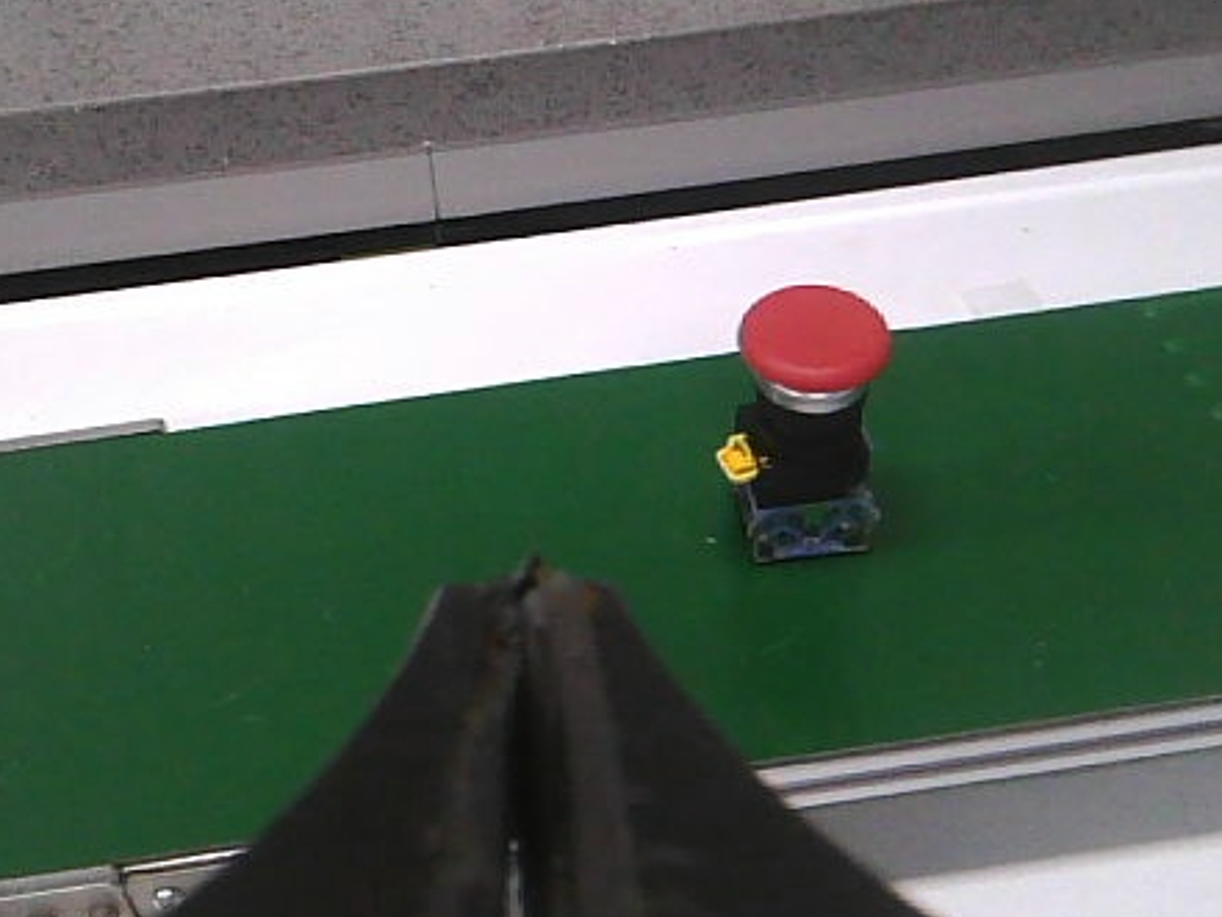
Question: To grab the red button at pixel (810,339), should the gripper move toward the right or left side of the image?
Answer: Right

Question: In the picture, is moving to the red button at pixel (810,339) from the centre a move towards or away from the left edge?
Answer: Away from

